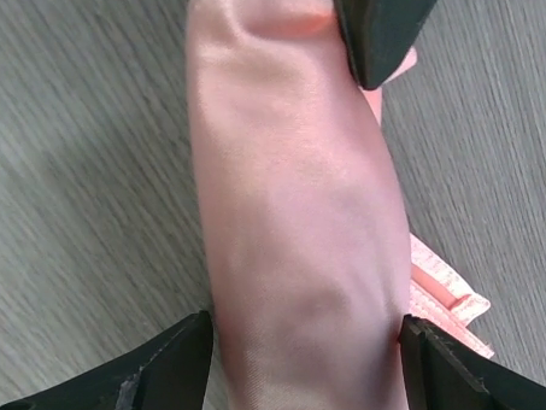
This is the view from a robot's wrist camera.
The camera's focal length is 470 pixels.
Prompt: With a tolerance of 2 cm, is the gripper pointed at the shiny salmon-pink satin napkin @ (305, 224)? Write 1 for yes and 0 for no.
Response: 0

